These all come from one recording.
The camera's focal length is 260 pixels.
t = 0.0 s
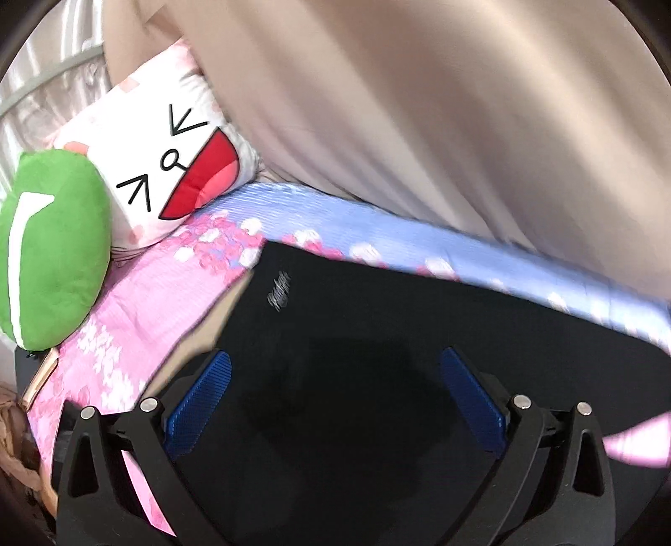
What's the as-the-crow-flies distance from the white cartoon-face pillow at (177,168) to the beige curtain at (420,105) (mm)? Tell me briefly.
Best guess: 357 millimetres.
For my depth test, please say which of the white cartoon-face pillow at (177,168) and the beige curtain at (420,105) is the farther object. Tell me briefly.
The farther one is the white cartoon-face pillow.
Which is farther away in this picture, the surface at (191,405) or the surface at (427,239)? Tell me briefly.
The surface at (427,239) is further.
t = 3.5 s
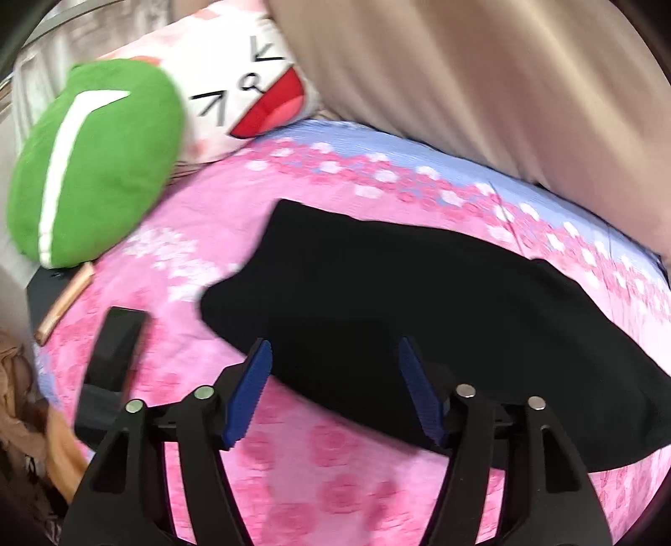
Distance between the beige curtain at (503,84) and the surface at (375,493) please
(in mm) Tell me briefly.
About 485 millimetres apart.
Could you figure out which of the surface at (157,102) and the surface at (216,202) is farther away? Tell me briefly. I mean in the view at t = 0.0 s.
The surface at (216,202) is deeper.
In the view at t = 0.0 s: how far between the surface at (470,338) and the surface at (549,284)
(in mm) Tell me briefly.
I get 167 millimetres.
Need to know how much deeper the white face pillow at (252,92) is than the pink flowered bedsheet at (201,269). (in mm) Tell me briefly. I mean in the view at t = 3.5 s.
It's 96 millimetres deeper.
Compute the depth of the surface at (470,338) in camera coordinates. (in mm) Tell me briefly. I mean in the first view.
Its depth is about 227 millimetres.
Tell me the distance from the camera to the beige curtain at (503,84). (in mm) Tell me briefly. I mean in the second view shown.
The camera is 234 millimetres from the beige curtain at (503,84).
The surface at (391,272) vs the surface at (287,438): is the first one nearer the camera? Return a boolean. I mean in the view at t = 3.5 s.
false
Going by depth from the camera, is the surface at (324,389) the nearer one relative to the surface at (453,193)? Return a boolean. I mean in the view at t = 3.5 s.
true
